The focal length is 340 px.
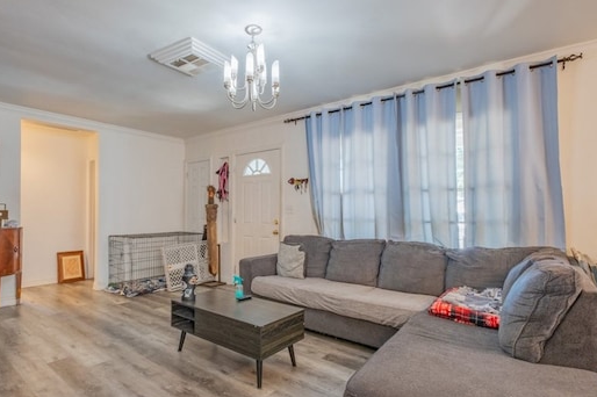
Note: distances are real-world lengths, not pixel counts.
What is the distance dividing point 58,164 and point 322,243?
443cm

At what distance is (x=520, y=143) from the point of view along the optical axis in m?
3.00

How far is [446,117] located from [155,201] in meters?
4.55

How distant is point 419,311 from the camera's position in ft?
8.52

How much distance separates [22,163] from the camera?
186 inches

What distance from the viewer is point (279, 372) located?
2413 mm

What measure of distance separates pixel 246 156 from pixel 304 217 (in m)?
1.44

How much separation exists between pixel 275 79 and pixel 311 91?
1537 mm

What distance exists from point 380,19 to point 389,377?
2.21 metres

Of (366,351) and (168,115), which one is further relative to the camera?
(168,115)

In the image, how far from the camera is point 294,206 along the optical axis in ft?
14.7

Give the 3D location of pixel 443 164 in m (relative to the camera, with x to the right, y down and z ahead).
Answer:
(1.39, -0.33, 3.39)

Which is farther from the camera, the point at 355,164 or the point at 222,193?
the point at 222,193

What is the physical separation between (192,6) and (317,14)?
818 mm

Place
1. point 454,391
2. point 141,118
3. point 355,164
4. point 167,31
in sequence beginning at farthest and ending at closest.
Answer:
point 141,118, point 355,164, point 167,31, point 454,391

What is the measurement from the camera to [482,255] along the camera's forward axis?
296cm

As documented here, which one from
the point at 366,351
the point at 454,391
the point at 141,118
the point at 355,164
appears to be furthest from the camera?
the point at 141,118

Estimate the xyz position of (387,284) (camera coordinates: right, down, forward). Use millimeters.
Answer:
(838, 833, 3264)

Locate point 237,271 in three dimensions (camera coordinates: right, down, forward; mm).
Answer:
(-960, 1133, 5116)

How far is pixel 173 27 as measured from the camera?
237 cm

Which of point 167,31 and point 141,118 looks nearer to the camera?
point 167,31

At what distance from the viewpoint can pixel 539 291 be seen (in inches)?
66.9

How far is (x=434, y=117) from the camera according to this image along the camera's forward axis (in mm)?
3434
